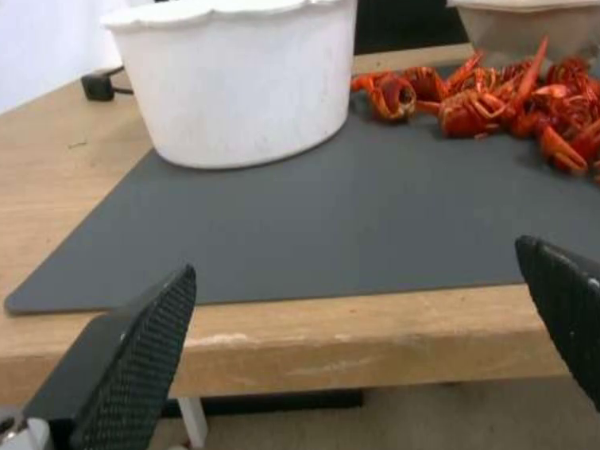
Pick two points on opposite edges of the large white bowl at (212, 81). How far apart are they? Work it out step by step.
Physical span ~ 17.8 cm
Edge pixels: (134, 90), (351, 67)
Span in pixels = sqrt((351 - 134)**2 + (90 - 67)**2) = 218 px
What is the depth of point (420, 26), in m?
0.635
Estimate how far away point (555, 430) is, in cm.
99.2
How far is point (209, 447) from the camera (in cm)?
102.8
